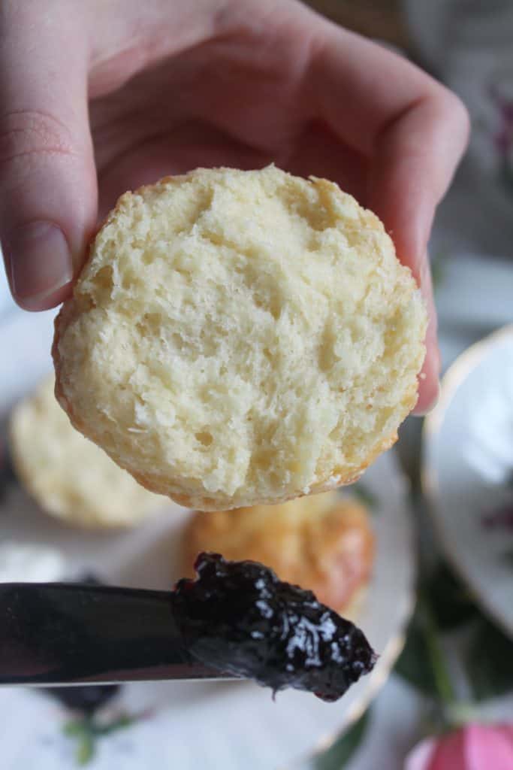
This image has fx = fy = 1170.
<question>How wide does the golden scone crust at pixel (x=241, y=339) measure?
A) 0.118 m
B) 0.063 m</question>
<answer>B)</answer>
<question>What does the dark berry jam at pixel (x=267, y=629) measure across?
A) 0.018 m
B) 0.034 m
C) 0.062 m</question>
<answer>A)</answer>
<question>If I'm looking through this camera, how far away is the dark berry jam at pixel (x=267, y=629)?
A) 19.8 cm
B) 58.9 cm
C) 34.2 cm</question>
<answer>A)</answer>
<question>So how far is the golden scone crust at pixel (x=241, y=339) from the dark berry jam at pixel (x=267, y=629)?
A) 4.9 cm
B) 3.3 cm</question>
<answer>A)</answer>
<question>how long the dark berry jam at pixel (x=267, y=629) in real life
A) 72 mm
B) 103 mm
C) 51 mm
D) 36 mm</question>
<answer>D)</answer>
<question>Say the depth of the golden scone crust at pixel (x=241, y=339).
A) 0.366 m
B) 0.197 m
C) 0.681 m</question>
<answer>B)</answer>
